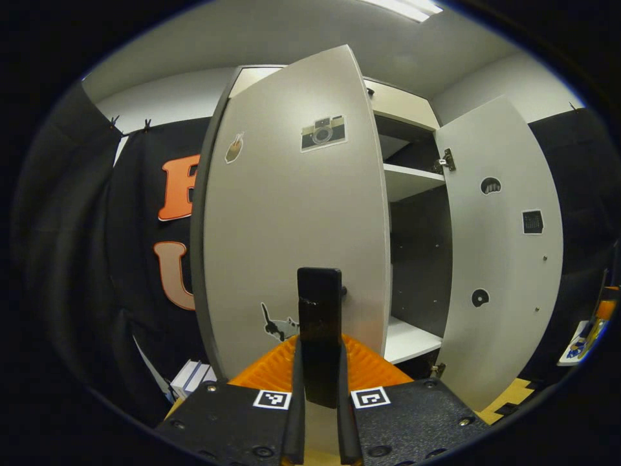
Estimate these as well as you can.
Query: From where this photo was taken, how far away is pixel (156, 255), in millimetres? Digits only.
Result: 229
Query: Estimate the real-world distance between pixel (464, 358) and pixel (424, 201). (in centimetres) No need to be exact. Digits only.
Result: 17
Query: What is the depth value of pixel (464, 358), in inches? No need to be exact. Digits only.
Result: 4
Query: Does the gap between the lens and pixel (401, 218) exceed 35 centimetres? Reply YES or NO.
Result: NO.
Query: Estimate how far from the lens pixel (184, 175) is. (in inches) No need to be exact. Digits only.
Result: 10
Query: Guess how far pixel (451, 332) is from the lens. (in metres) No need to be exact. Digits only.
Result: 0.12
